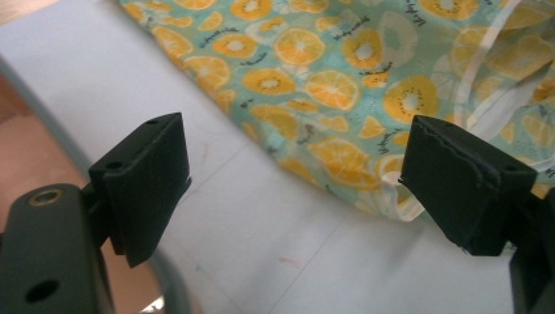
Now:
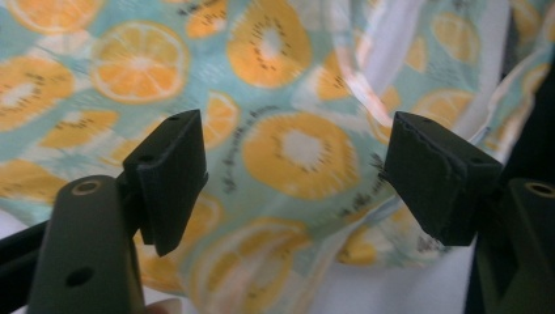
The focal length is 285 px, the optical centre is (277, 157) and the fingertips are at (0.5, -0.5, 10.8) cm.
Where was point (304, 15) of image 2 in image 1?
[439, 89]
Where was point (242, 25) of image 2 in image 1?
[396, 88]
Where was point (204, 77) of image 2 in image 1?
[366, 107]
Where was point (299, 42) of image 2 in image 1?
[430, 104]
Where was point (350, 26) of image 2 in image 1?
[467, 103]
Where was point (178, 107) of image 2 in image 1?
[347, 116]
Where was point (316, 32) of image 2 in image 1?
[444, 100]
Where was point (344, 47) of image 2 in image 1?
[460, 113]
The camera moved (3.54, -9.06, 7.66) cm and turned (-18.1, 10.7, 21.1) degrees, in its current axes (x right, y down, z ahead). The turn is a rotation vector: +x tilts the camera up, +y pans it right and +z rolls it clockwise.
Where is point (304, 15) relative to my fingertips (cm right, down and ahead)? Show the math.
Match in image 1: (439, 89)
Lens distortion: small
Without the rotation = (439, 89) rotated by (18.1, -10.7, -21.1) degrees = (341, -58)
Parallax in y = -58 - 15 = -73 px
Pixels from centre = -58 - 157 = -215 px
Depth = (focal length * move down - pixels from centre * move ahead) / parallax = (285 * (-9.06) - (-215) * 7.66) / (-73) = (-2582.1 - (-1646.9)) / (-73) = -935.2 / (-73) = 12.8 cm
Right of the camera = (x - centre x) * depth / focal length = (304 - 277) * 12.8 / 285 = 1.2 cm
Down from the camera = (y - centre y) * depth / focal length = (15 - 157) * 12.8 / 285 = -6.4 cm
Offset = (right, down, depth) - fingertips = (1.2, -6.4, 12.8) - (0.5, -0.5, 10.8) = (0.7, -5.9, 2.0) cm
Is that point where the fingertips would close? no
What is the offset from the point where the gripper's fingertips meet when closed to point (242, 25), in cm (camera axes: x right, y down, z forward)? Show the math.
Match in image 1: (396, 88)
Lens distortion: small
Without the rotation = (396, 88) rotated by (18.1, -10.7, -21.1) degrees = (299, -45)
Parallax in y = -45 - 25 = -70 px
Pixels from centre = -45 - 157 = -202 px
Depth = (focal length * move down - pixels from centre * move ahead) / parallax = (285 * (-9.06) - (-202) * 7.66) / (-70) = (-2582.1 - (-1547.32)) / (-70) = -1034.78 / (-70) = 14.8 cm
Right of the camera = (x - centre x) * depth / focal length = (242 - 277) * 14.8 / 285 = -1.8 cm
Down from the camera = (y - centre y) * depth / focal length = (25 - 157) * 14.8 / 285 = -6.9 cm
Offset = (right, down, depth) - fingertips = (-1.8, -6.9, 14.8) - (0.5, -0.5, 10.8) = (-2.3, -6.4, 4.0) cm
Is that point where the fingertips would close? no
